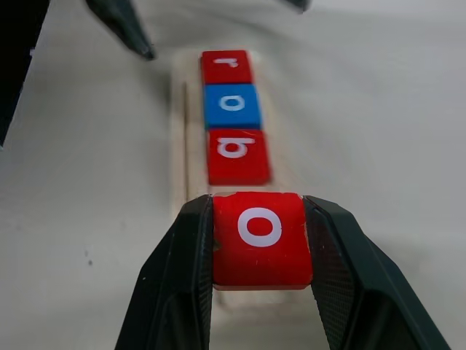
[request] depth from camera for the blue block at column 230, row 103
I need it in inches.
[reply] Roughly 6.3 in
[request] Exceeds 2 in in width: the blue block at column 230, row 103?
[reply] No
